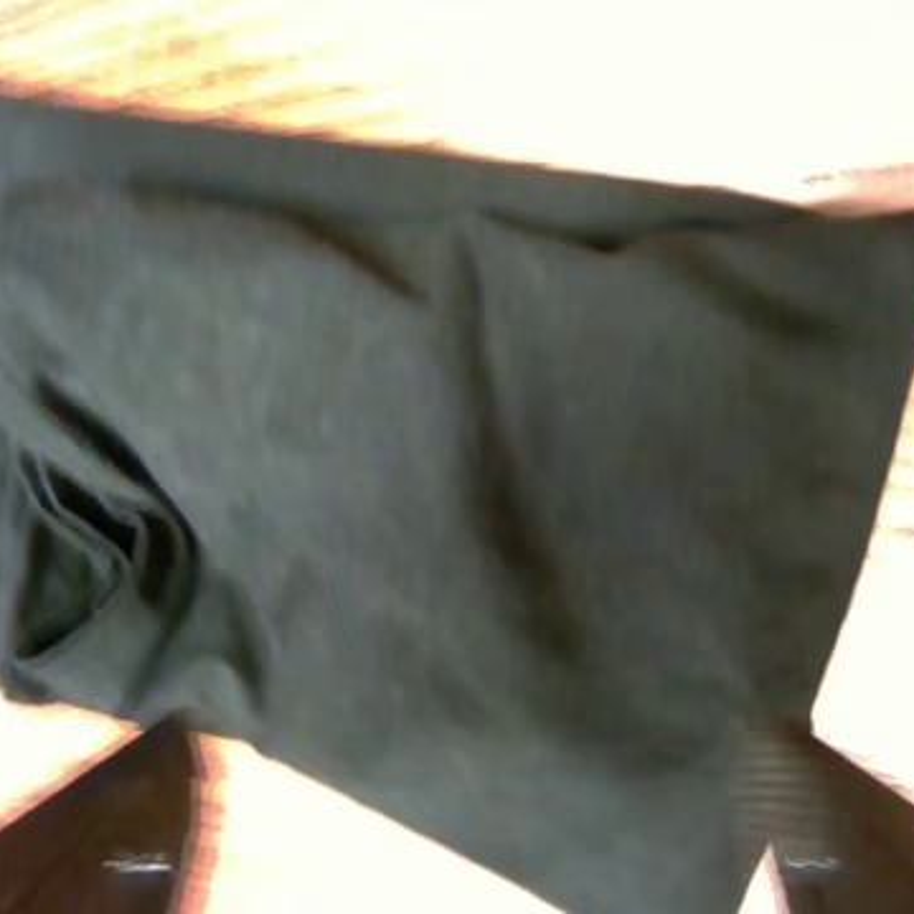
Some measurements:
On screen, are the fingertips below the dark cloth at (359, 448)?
Yes.
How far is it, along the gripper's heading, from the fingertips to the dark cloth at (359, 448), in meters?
I'd say 0.112 m.
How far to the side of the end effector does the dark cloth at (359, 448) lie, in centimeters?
From here, 2.9 cm to the left.
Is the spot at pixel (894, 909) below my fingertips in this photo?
Yes.
